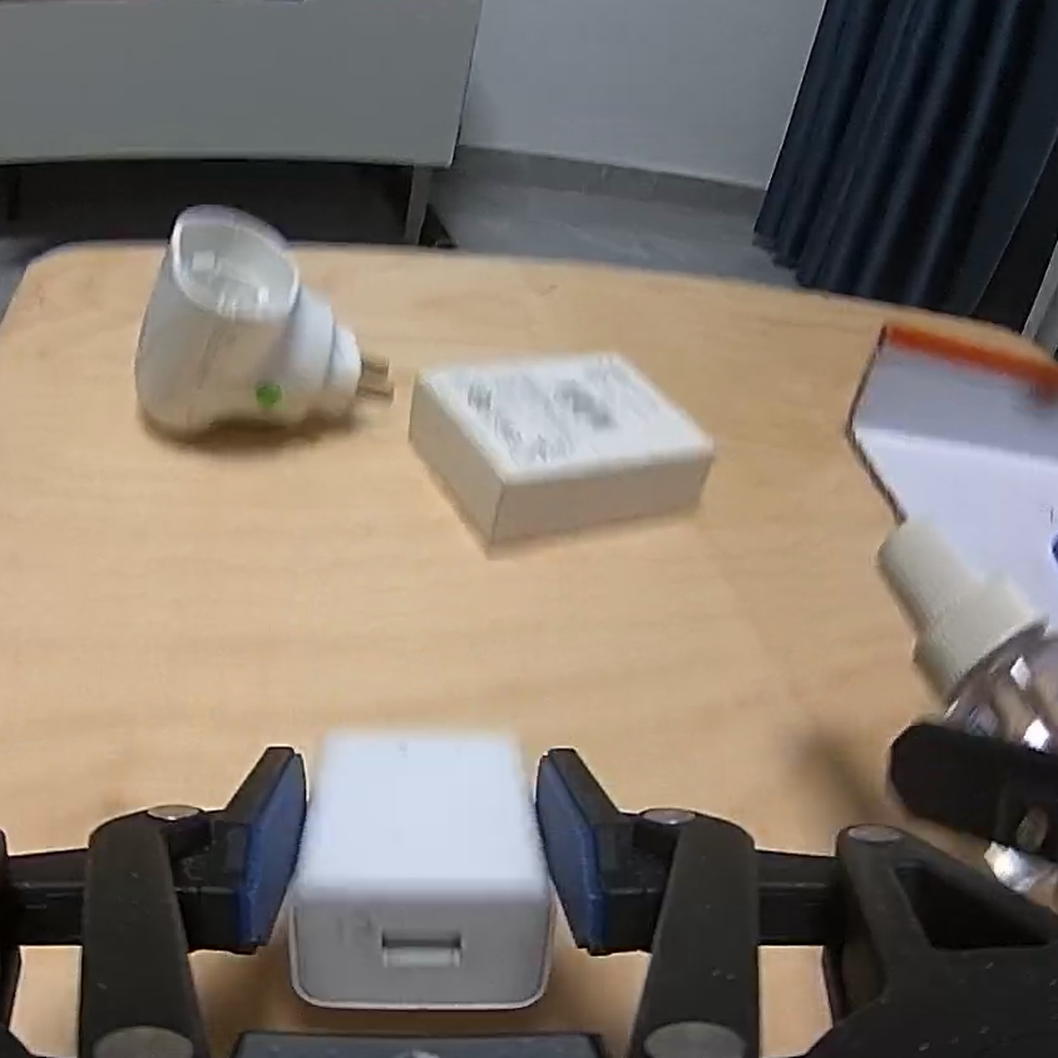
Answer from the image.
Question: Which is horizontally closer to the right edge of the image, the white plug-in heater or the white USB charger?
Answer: The white USB charger

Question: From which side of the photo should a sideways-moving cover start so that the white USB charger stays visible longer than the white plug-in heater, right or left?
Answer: Left

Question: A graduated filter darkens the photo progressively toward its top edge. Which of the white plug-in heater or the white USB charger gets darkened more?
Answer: The white plug-in heater

